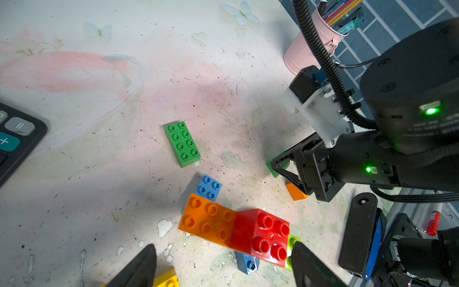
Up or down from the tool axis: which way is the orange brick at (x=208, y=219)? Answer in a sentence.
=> For pointing at the orange brick at (x=208, y=219), the required vertical shift in the tool frame is down.
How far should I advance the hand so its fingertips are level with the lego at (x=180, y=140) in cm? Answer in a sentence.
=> In the gripper's forward direction, the gap from the tips to the lego at (x=180, y=140) measures 16.8 cm.
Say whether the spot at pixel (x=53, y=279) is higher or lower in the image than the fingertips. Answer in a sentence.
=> In the image, the spot at pixel (x=53, y=279) appears lower than the fingertips.
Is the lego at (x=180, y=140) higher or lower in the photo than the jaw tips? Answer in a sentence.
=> In the photo, the lego at (x=180, y=140) appears higher than the jaw tips.
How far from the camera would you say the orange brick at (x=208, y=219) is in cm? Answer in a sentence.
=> Relative to the camera, the orange brick at (x=208, y=219) sits at a depth of 14.8 cm.
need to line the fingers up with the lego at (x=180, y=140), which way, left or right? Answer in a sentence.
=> Measured against the claw, the lego at (x=180, y=140) lies left.
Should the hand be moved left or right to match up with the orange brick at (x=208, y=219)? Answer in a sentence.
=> To line up with the orange brick at (x=208, y=219), the gripper must shift left.
